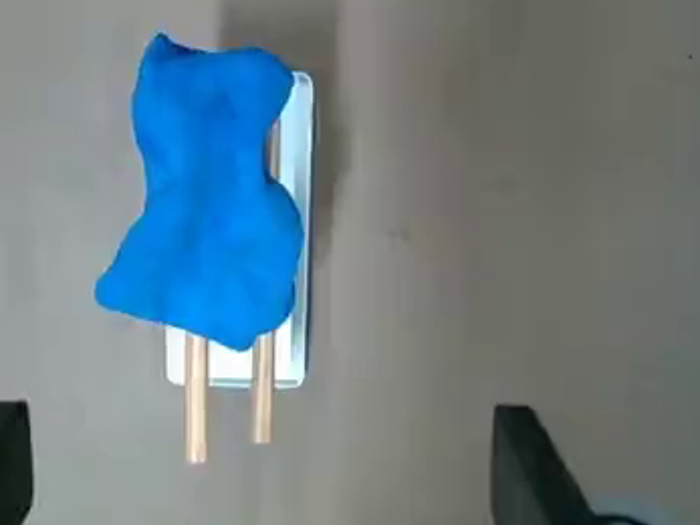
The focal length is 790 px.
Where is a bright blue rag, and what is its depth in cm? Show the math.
Location: (208, 257)
Edges: (188, 329), (242, 49)
Size in pixels = √((242 − 188)² + (329 − 49)²) = 285 px
Physical size ≈ 15.7 cm
Distance from the camera = focal length × physical size ÷ size in pixels = 790 × 15.7 ÷ 285 = 43.5 cm
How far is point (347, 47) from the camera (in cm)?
57.9
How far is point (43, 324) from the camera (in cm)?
59.5
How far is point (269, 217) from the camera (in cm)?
42.8
